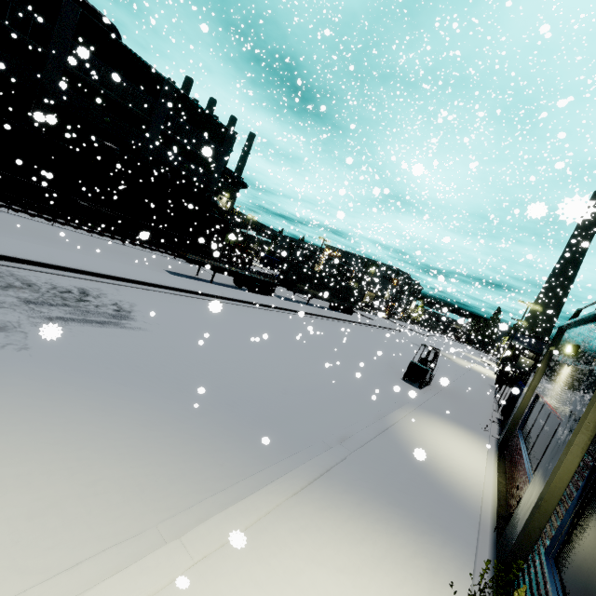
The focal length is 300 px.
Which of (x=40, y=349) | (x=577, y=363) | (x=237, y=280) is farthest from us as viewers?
(x=237, y=280)

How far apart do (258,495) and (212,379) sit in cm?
397

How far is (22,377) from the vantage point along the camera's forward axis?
516 cm

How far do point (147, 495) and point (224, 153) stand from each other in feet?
124

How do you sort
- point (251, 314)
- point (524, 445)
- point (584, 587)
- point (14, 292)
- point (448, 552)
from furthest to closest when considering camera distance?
1. point (251, 314)
2. point (524, 445)
3. point (14, 292)
4. point (448, 552)
5. point (584, 587)

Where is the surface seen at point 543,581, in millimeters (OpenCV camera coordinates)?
(3196, 3693, 3881)

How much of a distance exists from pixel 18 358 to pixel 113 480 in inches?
138

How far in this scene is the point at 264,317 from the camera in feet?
59.1

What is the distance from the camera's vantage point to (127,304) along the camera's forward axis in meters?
10.8

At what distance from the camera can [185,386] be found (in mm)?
6988

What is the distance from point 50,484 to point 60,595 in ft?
4.46

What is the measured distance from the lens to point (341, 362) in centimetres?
1474

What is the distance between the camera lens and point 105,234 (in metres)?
23.1

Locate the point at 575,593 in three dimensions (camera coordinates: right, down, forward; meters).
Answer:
(3.15, 3.35, 3.38)

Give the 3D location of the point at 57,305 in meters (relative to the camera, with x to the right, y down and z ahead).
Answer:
(-6.77, 0.22, 8.38)

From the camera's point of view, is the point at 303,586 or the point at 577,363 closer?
the point at 303,586

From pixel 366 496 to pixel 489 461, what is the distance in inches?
269

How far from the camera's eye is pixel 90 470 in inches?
157

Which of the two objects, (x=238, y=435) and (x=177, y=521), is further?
(x=238, y=435)

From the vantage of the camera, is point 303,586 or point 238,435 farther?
point 238,435

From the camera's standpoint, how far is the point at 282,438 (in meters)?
6.49

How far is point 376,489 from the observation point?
221 inches

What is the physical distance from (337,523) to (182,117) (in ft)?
119
